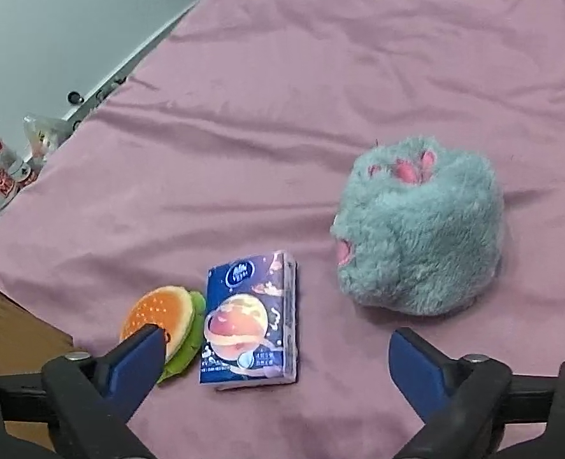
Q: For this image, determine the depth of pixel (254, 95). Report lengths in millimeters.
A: 394 millimeters
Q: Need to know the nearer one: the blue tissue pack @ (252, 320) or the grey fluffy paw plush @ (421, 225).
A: the grey fluffy paw plush
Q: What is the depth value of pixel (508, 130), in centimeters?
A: 28 centimeters
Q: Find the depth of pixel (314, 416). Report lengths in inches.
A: 9 inches
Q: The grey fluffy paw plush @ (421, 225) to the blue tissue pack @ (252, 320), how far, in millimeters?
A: 100 millimeters
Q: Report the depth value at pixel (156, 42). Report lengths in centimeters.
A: 146 centimeters
